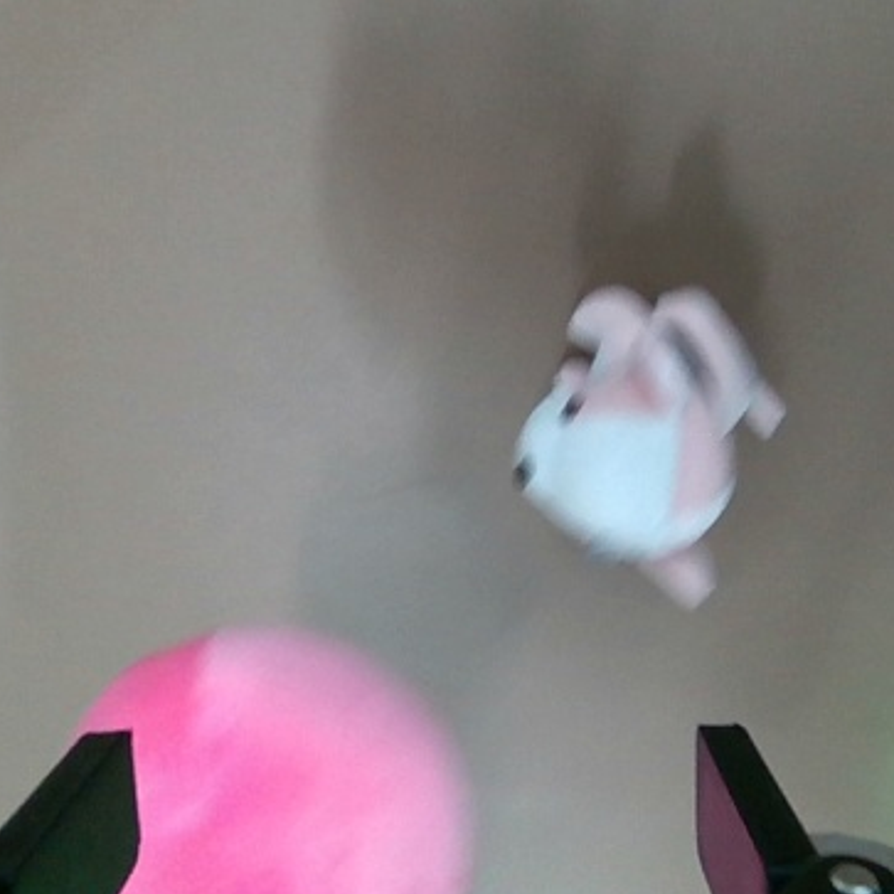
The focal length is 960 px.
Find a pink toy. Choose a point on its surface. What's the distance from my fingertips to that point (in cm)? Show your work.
Where the fingertips would meet: at (416, 742), depth ≈ 16.4 cm
Pink toy: at (629, 447), depth ≈ 48.8 cm
Ahead = object depth − fingertip depth = 48.8 − 16.4 = 32.4 cm
Right of the fingertips ≈ 8.8 cm
Down from the fingertips ≈ -3.3 cm
Straight-line distance = √(ahead² + right² + down²) = √(32.4² + 8.8² + (-3.3)²) = 33.7 cm
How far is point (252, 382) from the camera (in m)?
0.649
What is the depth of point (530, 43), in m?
0.535
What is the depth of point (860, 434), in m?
0.646
